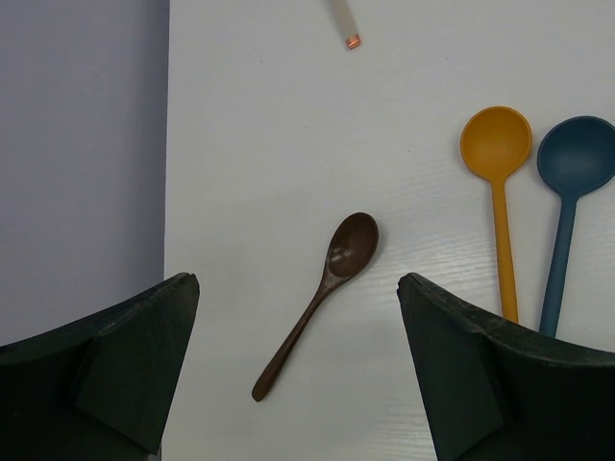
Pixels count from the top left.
does the orange spoon at (496, 136) fall within 3 inches of gripper tips
Options: Yes | No
=> No
How far forward until the jaws are level with the dark brown spoon at (353, 244)?
Options: 6.8 inches | 4.5 inches | 3.0 inches
=> 3.0 inches
Does the direction the gripper faces take it within 2 inches of the dark brown spoon at (353, 244)?
Options: Yes | No
=> No
What's the straight-line gap from fingertip to the blue spoon at (578, 149)?
Options: 7.4 inches | 4.3 inches
=> 7.4 inches
